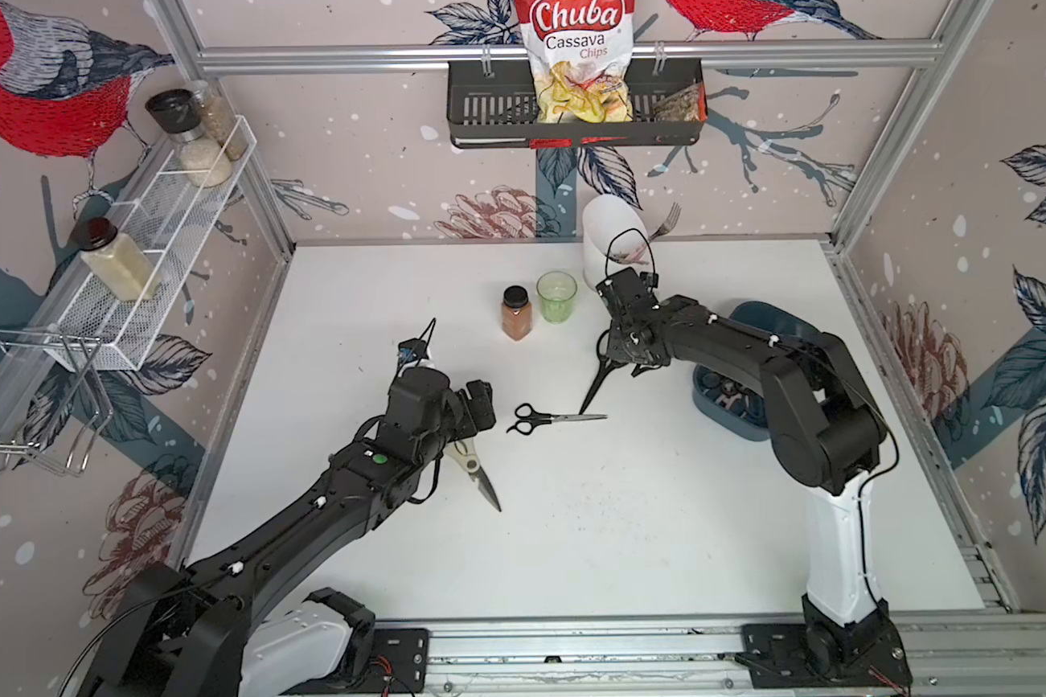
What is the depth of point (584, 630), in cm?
78.1
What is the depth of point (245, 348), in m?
1.13
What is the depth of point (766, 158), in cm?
115.9
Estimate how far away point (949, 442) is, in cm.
96.9
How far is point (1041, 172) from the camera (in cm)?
77.6
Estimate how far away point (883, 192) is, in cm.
113.9
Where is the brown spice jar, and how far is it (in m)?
(517, 305), 1.005 m
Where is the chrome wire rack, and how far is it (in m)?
(48, 401), 0.700 m
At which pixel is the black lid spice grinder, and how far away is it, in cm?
(178, 113), 78.7 cm
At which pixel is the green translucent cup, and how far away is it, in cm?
(556, 290), 109.0 cm
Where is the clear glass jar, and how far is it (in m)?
(218, 115), 0.863 m
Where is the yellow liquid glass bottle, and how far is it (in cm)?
(117, 260), 67.3 cm
